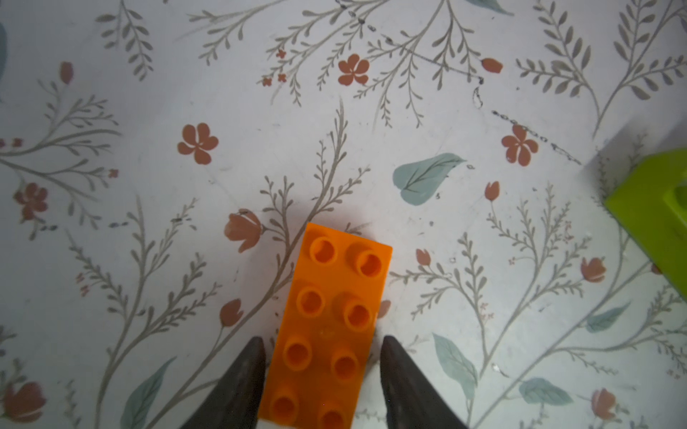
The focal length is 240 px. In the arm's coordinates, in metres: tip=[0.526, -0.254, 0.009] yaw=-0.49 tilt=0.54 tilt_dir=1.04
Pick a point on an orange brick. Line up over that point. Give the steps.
Orange brick: pixel (331, 326)
Going straight down, the gripper lands at: (327, 347)
Error right in the picture ~ 0.001 m
Error up in the picture ~ 0.014 m
Picture right, in the arm's axes = (cos(yaw), sin(yaw)) = (cos(-0.49), sin(-0.49)) = (0.882, -0.471)
Picture up, in the arm's axes = (-sin(yaw), cos(yaw)) = (0.471, 0.882)
Move = error right * picture right + error up * picture up = 0.001 * (0.882, -0.471) + 0.014 * (0.471, 0.882) = (0.007, 0.012) m
New position = tip + move = (0.526, -0.254) + (0.007, 0.012) = (0.533, -0.242) m
Length of the move = sqrt(0.007**2 + 0.012**2) = 0.014 m
Already lined up (within 0.02 m)? 0.014 < 0.02, so yes
